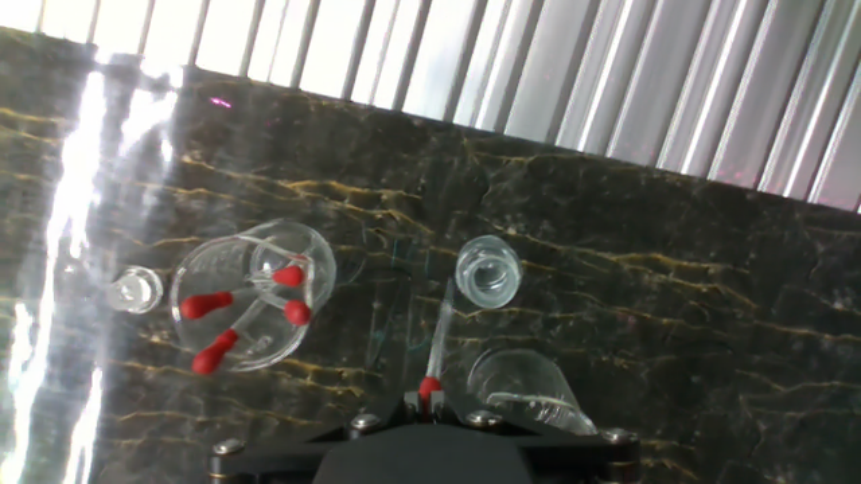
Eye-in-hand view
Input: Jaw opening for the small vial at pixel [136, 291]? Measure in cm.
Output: 4.0
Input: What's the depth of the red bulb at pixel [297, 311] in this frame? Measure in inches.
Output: 13.8
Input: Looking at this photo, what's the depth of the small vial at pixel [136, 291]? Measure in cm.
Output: 47.3
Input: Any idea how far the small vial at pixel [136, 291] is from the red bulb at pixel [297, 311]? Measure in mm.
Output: 195
